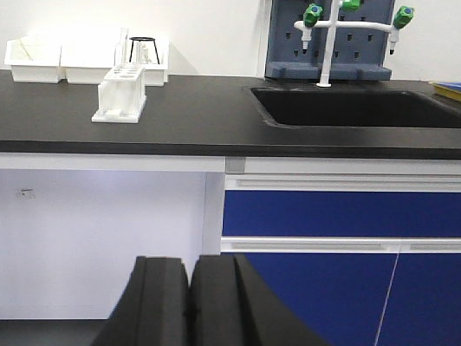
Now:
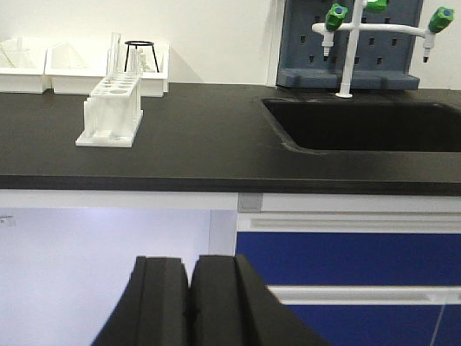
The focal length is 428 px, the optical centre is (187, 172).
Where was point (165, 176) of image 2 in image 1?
[166, 142]
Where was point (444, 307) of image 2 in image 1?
[398, 255]
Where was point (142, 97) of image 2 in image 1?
[145, 86]
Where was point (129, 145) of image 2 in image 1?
[136, 121]
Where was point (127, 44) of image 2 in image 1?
[132, 40]
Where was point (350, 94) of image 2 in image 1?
[329, 84]
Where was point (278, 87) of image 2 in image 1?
[266, 78]
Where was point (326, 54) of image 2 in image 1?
[304, 47]
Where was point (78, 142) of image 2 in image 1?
[93, 119]
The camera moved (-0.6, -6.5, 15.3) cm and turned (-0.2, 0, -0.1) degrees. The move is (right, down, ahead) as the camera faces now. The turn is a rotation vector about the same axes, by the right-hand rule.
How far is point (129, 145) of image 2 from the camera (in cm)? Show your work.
Match in image 1: (136, 121)
Lens distortion: small
Without the rotation = (136, 121) rotated by (0.2, 0, 0.1) degrees = (136, 119)
Disparity in y = 119 - 145 = -26 px
Pixels from centre = 119 - 172 = -53 px
Depth = (focal length * move down - pixels from centre * move ahead) / disparity = (428 * (-6.5) - (-53) * 15.3) / (-26) = (-2782 - (-810.9)) / (-26) = -1971.1 / (-26) = 75.8 cm
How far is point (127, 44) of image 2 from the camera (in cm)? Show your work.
Match in image 1: (132, 40)
Lens distortion: small
Without the rotation = (132, 40) rotated by (0.2, 0, 0.1) degrees = (132, 38)
Disparity in y = 38 - 44 = -6 px, too small to triangulate
Depth by eye ~ 115.3 cm
